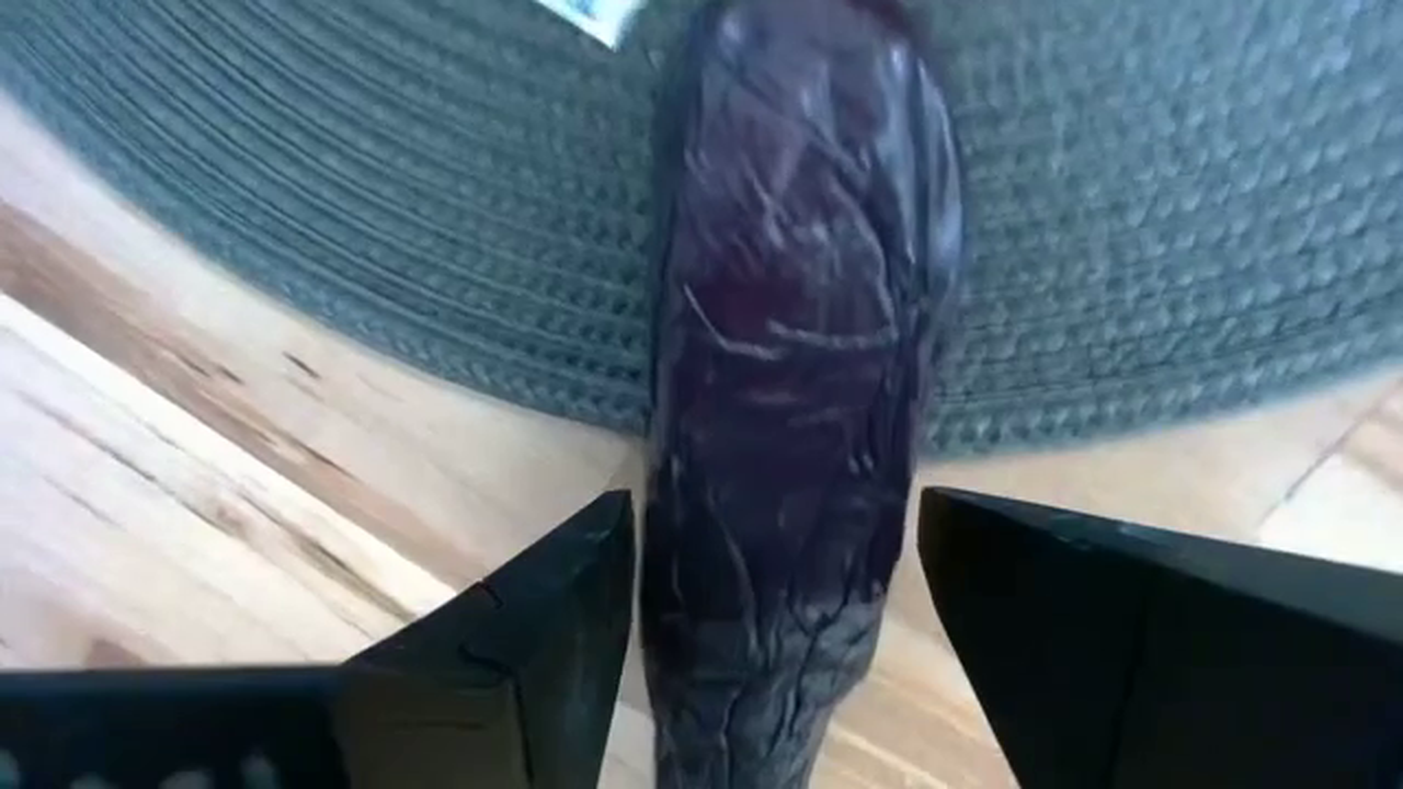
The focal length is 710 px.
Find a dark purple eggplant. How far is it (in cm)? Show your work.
Location: (801, 373)
Opposite edges: (654, 388), (924, 401)
Apparent size = sqrt((924 - 654)^2 + (401 - 388)^2) = 270 px
Real size: about 3.4 cm
Distance from the camera = focal length * real size / apparent size = 710 * 3.4 / 270 = 8.9 cm
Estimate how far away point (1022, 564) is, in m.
0.08
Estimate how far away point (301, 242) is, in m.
0.12
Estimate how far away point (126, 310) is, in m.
0.13
